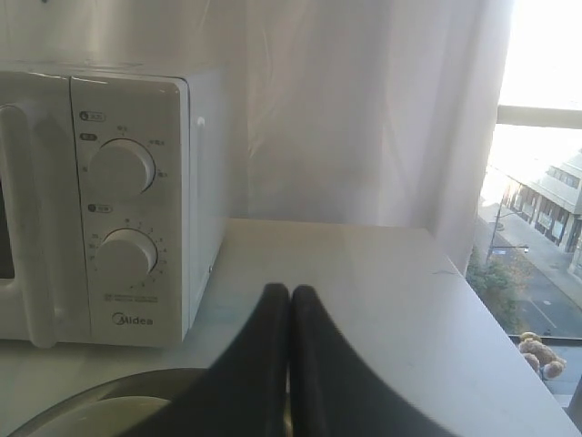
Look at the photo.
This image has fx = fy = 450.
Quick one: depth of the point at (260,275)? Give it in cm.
55.6 cm.

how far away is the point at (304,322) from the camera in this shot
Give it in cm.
9.4 cm.

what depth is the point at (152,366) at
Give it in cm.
39.2 cm.

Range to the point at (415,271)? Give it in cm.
58.1 cm.

